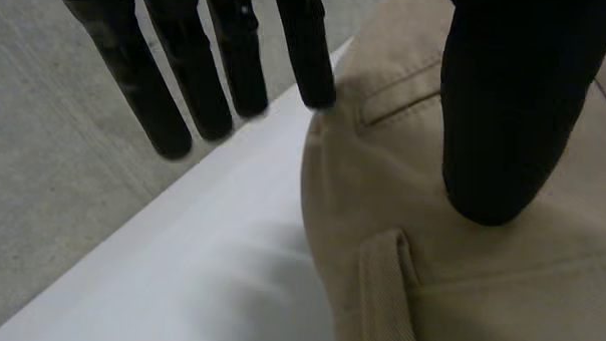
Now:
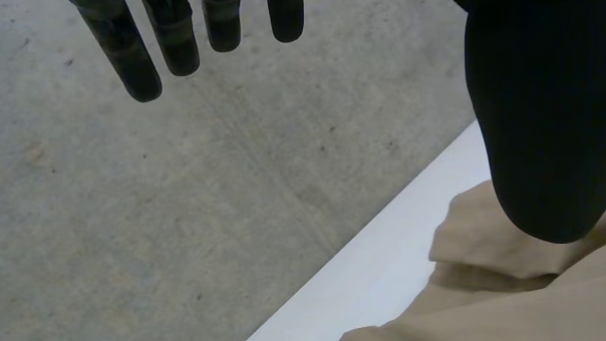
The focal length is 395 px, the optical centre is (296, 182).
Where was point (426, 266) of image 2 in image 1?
[232, 199]
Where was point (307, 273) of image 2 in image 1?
[111, 224]
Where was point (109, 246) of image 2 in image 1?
out of view
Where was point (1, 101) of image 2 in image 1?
out of view
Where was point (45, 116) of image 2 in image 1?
out of view
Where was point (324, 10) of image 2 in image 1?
out of view
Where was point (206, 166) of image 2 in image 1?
out of view
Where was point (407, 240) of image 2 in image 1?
[225, 175]
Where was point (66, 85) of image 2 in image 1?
out of view
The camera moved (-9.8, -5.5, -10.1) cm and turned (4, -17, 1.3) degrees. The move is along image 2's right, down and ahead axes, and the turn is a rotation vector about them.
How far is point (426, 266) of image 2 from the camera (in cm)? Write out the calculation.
Same point in image 1: (232, 199)
Lens distortion: small
With the camera's turn undone = (232, 199) rotated by (-4, 17, -1.3) degrees = (351, 227)
Disparity in x = 351 - 426 = -75 px
Pixels from centre = 351 - 296 = 55 px
Depth = (focal length * move right - pixels from centre * move ahead) / disparity = (395 * (-9.8) - 55 * (-10.1)) / (-75) = (-3871 - (-555.5)) / (-75) = -3315.5 / (-75) = 44.2 cm
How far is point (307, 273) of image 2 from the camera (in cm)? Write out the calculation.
Same point in image 1: (111, 224)
Lens distortion: small
With the camera's turn undone = (111, 224) rotated by (-4, 17, -1.3) degrees = (240, 250)
Disparity in x = 240 - 307 = -67 px
Pixels from centre = 240 - 296 = -56 px
Depth = (focal length * move right - pixels from centre * move ahead) / disparity = (395 * (-9.8) - (-56) * (-10.1)) / (-67) = (-3871 - 565.6) / (-67) = -4436.6 / (-67) = 66.2 cm
